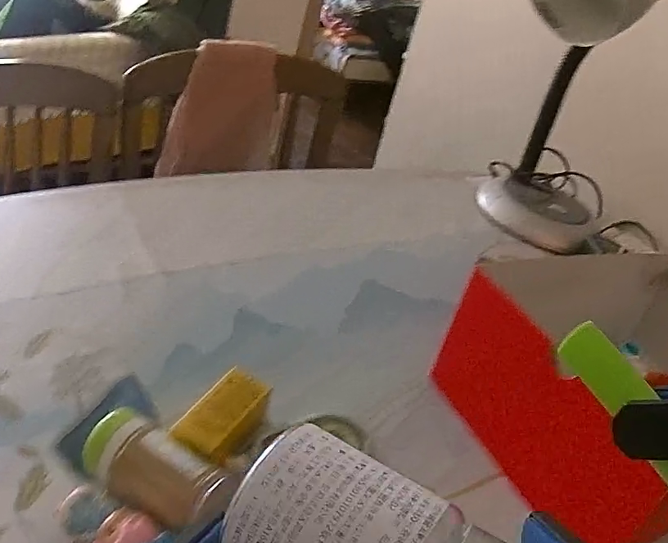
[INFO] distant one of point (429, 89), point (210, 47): point (429, 89)
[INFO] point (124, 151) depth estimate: 102.3 cm
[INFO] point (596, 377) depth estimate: 19.6 cm
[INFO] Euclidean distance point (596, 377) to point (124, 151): 97.7 cm
